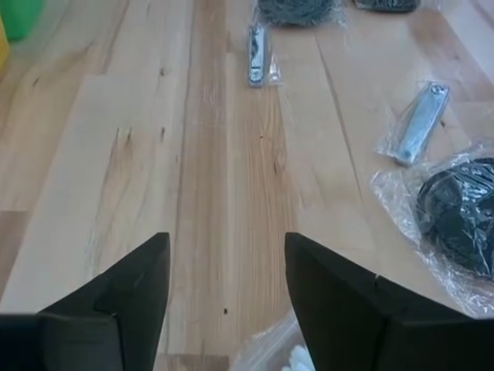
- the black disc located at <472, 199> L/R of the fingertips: right
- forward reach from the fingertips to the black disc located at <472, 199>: 8 centimetres
